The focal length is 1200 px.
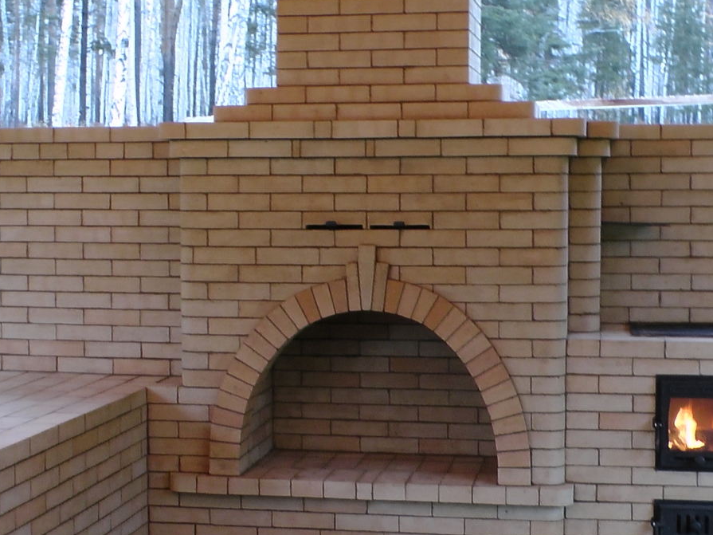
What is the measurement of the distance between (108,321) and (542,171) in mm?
2301

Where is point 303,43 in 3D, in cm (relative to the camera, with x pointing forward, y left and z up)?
(569, 26, 106)

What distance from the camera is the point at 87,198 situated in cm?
609

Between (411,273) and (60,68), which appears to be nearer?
(411,273)

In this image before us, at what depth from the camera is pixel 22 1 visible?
13503 millimetres

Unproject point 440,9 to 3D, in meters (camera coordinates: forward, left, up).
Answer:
(5.58, -0.38, 1.19)

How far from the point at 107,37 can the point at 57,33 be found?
0.57 m

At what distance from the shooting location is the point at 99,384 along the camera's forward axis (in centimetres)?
577

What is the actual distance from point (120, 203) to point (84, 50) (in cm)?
802

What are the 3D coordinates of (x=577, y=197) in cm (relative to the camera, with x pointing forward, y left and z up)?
(574, -104, 33)

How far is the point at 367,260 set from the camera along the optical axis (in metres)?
5.56

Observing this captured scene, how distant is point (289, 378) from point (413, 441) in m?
0.72

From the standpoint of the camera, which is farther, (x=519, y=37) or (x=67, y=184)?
(x=519, y=37)

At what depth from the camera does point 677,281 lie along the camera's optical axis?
6.11 meters

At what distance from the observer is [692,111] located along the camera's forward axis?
14.7 m

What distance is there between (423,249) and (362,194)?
1.25 ft

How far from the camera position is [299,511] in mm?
5708

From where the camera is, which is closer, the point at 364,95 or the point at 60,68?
the point at 364,95

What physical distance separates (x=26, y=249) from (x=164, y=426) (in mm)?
1216

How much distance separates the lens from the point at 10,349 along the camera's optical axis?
614 cm

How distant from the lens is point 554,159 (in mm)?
5423
